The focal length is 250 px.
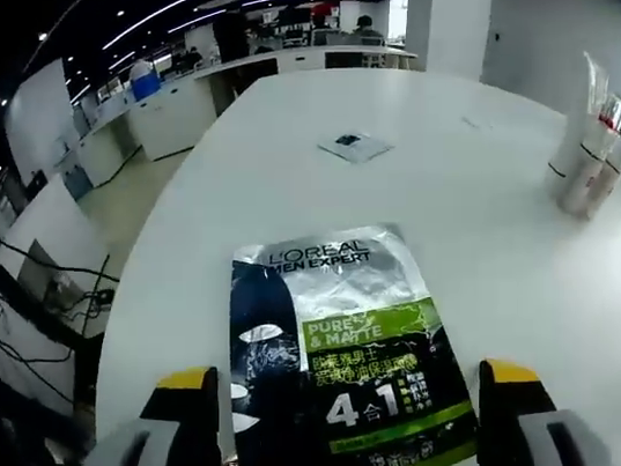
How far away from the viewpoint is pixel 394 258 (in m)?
0.150

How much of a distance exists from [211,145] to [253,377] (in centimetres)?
32.4

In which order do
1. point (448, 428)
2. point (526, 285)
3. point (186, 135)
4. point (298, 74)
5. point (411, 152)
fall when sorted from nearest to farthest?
point (448, 428) < point (526, 285) < point (411, 152) < point (298, 74) < point (186, 135)

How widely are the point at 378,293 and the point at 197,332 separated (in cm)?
11.4

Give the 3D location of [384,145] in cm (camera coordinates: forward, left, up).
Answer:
(26.1, -8.2, 10.3)

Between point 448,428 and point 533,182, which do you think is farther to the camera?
point 533,182

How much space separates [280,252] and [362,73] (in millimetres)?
707

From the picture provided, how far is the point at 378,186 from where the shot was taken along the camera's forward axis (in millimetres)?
206

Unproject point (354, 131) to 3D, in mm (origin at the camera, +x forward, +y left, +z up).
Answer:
(294, -53, 133)

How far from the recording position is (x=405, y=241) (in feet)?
0.526

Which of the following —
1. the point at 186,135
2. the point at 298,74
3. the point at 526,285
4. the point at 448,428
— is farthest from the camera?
the point at 186,135

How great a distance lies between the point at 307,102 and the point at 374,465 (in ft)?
1.612

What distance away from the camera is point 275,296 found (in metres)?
0.140

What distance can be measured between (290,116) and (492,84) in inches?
134.80

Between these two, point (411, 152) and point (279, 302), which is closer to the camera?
point (279, 302)

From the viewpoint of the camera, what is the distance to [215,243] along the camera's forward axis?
0.183m

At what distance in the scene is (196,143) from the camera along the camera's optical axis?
7.239ft

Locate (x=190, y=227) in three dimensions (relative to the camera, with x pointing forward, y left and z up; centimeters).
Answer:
(20.2, 10.9, 0.7)

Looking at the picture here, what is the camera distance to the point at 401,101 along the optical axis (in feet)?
1.284

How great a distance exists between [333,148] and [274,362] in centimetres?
22.4

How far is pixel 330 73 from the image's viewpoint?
0.649m

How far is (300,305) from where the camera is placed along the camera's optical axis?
134mm

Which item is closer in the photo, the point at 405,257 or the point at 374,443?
the point at 374,443
